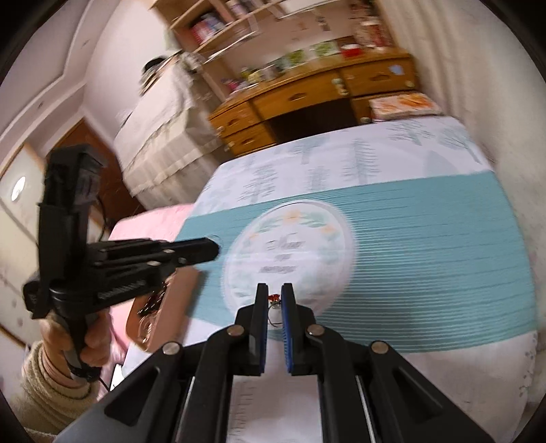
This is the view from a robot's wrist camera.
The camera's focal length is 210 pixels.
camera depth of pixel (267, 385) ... 0.186 metres
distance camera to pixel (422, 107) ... 0.470 metres
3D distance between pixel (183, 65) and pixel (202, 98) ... 0.297 metres
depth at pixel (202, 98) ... 1.131 metres
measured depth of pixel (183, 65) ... 0.941 metres
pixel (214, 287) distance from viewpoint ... 0.315 metres
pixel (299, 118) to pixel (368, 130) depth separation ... 0.644 metres
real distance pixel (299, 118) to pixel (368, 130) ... 0.771 metres
